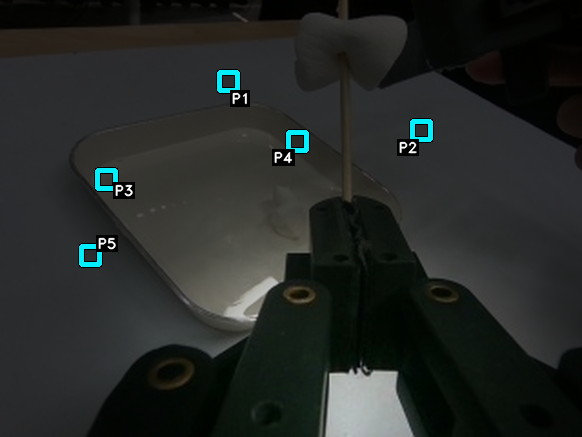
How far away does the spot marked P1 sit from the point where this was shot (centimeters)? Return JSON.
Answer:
{"answer_cm": 35.5}
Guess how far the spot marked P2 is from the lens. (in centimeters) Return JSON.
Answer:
{"answer_cm": 37.8}
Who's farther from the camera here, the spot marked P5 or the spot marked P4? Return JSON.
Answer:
{"answer": "spot marked P4"}
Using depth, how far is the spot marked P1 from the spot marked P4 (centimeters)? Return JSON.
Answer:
{"answer_cm": 11.2}
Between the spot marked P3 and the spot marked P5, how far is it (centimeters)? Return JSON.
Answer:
{"answer_cm": 5.5}
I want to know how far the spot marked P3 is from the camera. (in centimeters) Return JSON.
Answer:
{"answer_cm": 22.7}
